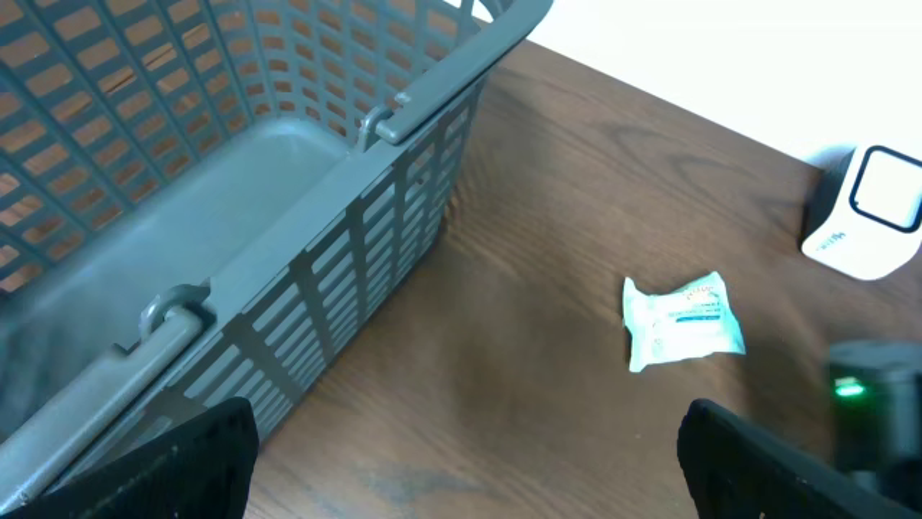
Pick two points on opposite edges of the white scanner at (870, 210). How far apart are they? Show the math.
Physical span ≈ 13.8 cm
Edges: (845, 273), (894, 150)
Span in the image = √((894 − 845)² + (273 − 150)²) = 132 px
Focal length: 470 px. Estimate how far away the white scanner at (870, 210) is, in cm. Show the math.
Depth = focal length × physical span / span in the image = 470 × 13.8 / 132 = 49.1 cm
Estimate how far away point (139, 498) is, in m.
0.063
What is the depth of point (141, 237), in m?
0.422
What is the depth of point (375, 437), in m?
0.386
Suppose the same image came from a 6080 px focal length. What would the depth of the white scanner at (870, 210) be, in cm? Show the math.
Depth = focal length × physical span / span in the image = 6080 × 13.8 / 132 = 635.6 cm
